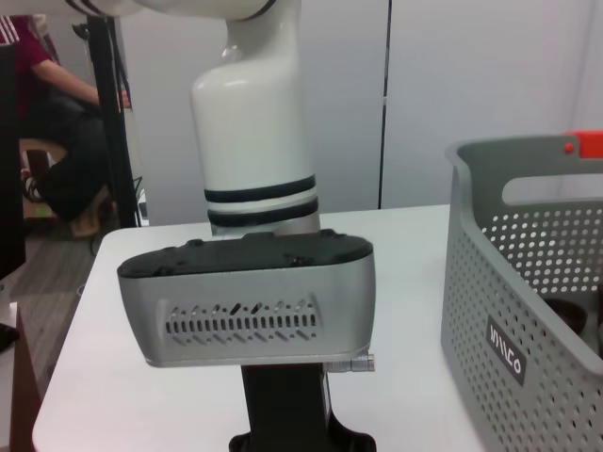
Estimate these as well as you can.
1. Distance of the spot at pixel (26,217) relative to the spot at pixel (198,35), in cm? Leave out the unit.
206.1
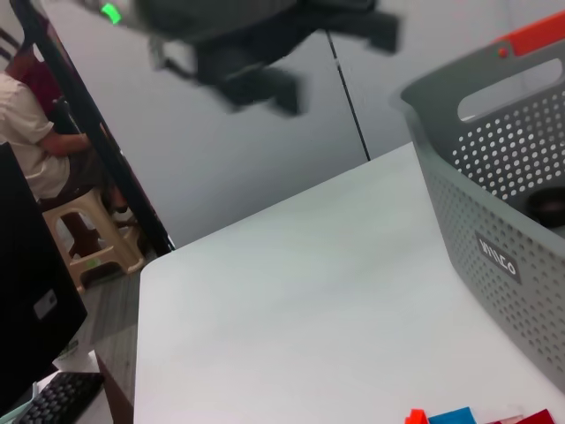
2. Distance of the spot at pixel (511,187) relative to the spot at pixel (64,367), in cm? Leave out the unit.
86.7
